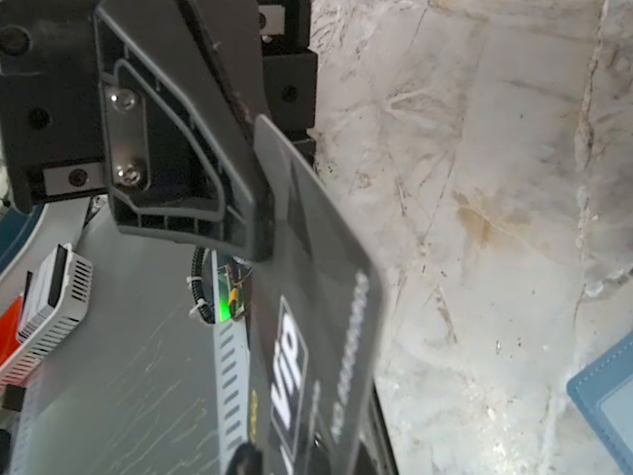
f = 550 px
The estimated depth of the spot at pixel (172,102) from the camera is 0.126 m.
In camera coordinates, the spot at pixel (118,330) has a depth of 0.614 m.
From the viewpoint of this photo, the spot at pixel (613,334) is 0.265 m away.
